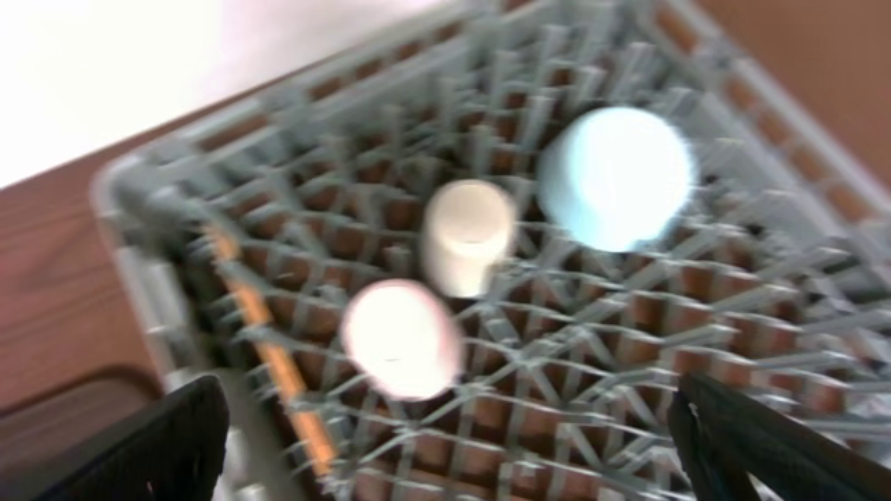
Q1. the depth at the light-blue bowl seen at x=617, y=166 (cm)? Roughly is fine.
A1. About 33 centimetres from the camera.

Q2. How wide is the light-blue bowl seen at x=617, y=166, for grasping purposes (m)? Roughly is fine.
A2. Probably around 0.11 metres.

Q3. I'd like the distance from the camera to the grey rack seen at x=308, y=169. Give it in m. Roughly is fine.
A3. It's roughly 0.42 metres from the lens.

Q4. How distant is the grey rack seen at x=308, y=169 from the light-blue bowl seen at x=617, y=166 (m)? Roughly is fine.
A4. Straight line: 0.27 metres.

